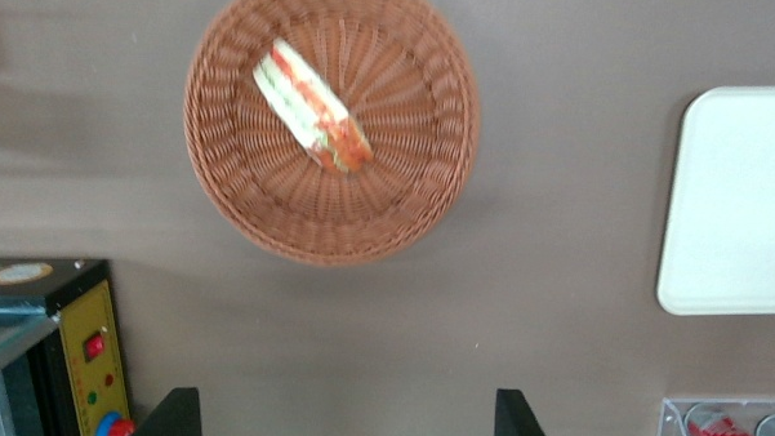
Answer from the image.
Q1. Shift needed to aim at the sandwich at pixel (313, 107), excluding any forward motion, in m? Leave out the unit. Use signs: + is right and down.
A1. -0.054, -0.119

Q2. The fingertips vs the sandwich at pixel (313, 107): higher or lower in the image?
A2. lower

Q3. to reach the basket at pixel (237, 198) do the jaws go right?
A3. no

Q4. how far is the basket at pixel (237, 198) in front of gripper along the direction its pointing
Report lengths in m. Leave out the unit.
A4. 0.380

